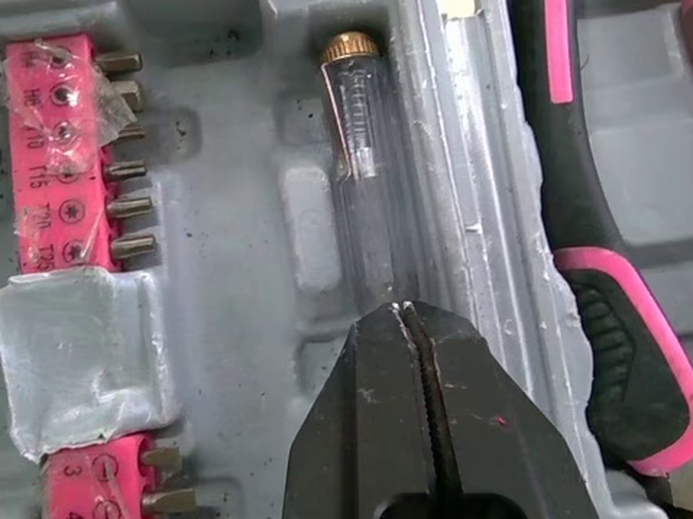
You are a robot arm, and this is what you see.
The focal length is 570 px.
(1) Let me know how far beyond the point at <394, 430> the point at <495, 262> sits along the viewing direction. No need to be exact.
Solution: About 41 mm
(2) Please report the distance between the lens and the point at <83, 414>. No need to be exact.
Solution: About 100 mm
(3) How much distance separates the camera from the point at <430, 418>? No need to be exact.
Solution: About 65 mm
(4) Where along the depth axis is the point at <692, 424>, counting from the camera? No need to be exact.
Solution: About 98 mm
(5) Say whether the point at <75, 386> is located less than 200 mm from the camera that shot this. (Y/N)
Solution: Y
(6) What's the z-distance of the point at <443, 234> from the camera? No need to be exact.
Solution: About 105 mm
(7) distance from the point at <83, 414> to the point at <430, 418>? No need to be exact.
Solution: About 68 mm
